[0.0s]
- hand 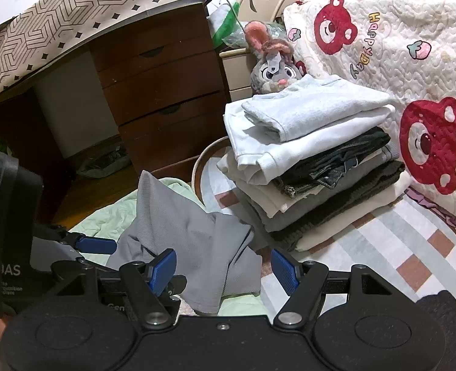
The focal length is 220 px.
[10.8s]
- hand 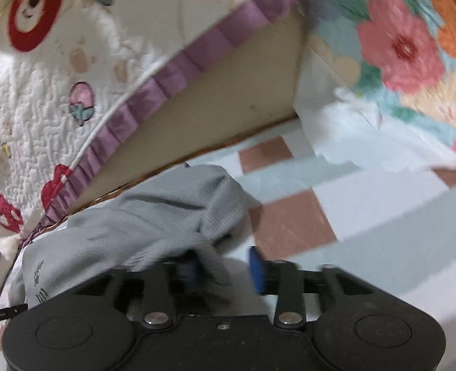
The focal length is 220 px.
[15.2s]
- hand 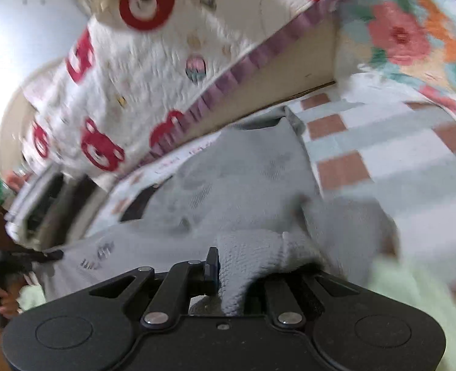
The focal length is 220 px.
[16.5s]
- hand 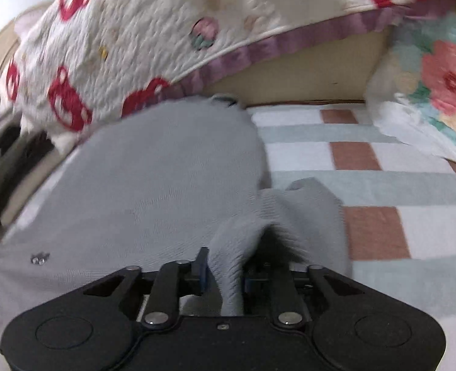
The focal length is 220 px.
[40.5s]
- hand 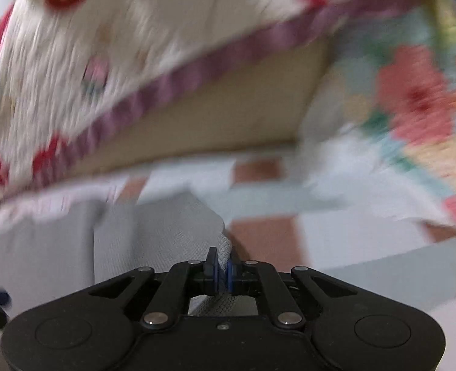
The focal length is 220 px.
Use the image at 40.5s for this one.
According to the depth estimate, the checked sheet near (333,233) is 7.4in from the camera.
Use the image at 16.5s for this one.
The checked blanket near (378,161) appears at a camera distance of 10.1in.
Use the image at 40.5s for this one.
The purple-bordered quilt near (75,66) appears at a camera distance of 11.5in.
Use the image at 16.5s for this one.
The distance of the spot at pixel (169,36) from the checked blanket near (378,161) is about 18.5in.
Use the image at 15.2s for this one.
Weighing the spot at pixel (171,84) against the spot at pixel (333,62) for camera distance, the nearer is the spot at pixel (333,62).
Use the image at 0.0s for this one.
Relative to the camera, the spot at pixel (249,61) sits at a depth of 30.5in.
